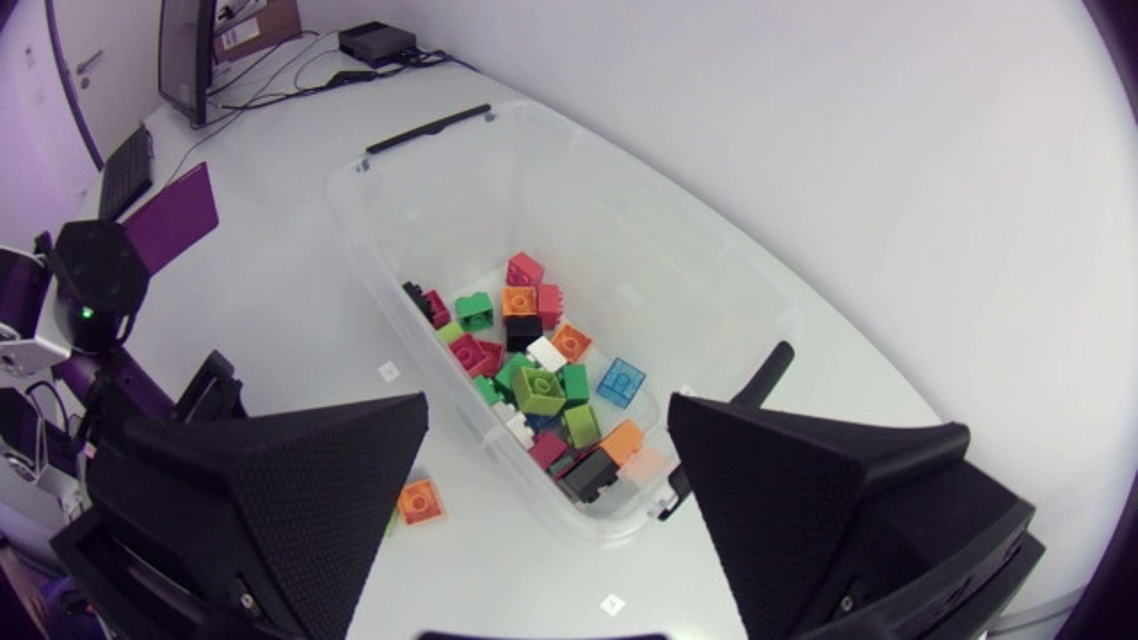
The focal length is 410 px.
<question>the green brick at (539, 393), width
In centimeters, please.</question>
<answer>3.6 centimeters</answer>
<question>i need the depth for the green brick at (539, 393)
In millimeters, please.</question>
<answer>307 millimeters</answer>
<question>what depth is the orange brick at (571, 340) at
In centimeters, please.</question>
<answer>36.3 centimeters</answer>
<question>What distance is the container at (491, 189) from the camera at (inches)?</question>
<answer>13.8 inches</answer>
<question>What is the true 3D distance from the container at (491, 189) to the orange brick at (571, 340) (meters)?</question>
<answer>0.154 meters</answer>
